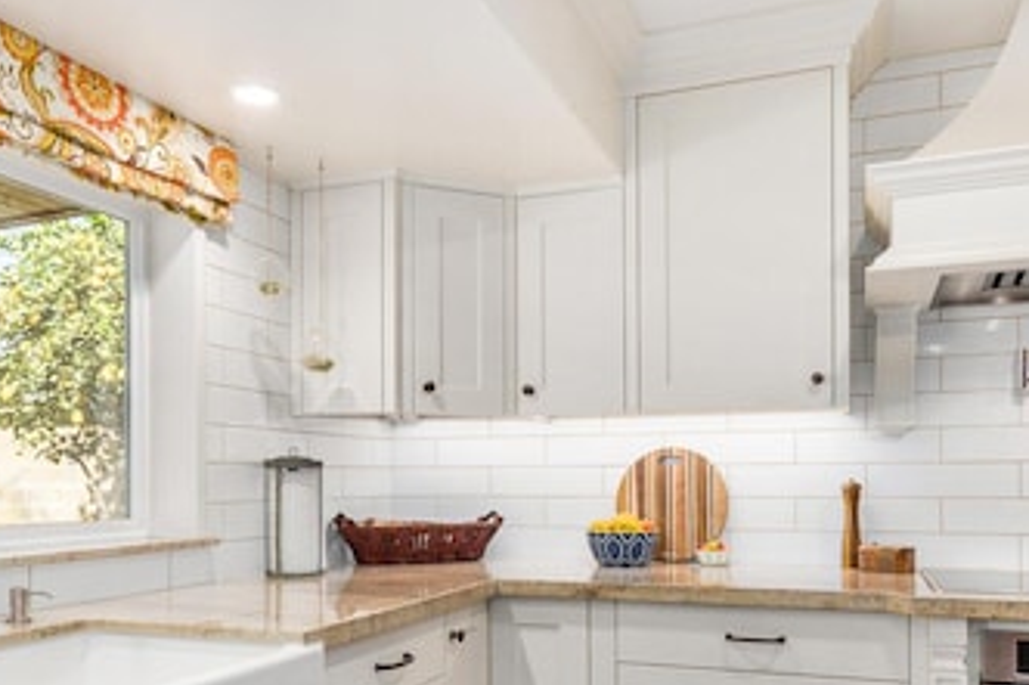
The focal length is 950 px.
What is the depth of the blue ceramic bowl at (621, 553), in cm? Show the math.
Opposite edges: (588, 548), (655, 548)
Real span ≈ 19.1 cm
Span in pixels = 655 - 588 = 67 px
Depth = focal length × real span / span in pixels = 950 × 19.1 / 67 = 270.8 cm
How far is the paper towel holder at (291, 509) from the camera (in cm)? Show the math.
Opposite edges: (294, 455), (296, 578)
Real span ≈ 35.1 cm
Span in pixels = √((296 - 294)² + (578 - 455)²) = 123 px
Depth = focal length × real span / span in pixels = 950 × 35.1 / 123 = 271.1 cm
